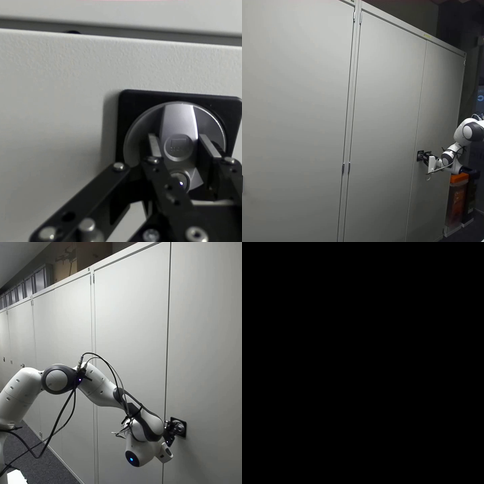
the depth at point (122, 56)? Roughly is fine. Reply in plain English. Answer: The camera sees point (122, 56) at a depth of 15 centimetres.
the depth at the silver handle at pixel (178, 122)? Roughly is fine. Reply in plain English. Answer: The camera sees the silver handle at pixel (178, 122) at a depth of 15 centimetres.
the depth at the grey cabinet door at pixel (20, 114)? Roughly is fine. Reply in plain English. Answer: The camera sees the grey cabinet door at pixel (20, 114) at a depth of 16 centimetres.
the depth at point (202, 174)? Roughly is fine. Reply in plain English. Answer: The camera sees point (202, 174) at a depth of 15 centimetres.
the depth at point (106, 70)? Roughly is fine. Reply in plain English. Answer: The camera sees point (106, 70) at a depth of 15 centimetres.
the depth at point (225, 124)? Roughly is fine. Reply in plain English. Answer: The camera sees point (225, 124) at a depth of 16 centimetres.
